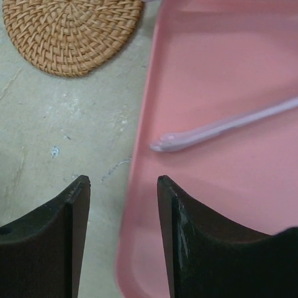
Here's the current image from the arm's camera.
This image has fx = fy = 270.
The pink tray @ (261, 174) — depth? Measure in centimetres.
17.3 cm
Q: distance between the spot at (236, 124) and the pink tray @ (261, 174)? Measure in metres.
0.034 m
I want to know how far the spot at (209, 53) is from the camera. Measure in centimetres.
17.4 cm
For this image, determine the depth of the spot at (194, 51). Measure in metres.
0.175 m
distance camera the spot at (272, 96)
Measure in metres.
0.171 m
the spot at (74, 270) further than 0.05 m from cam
Yes
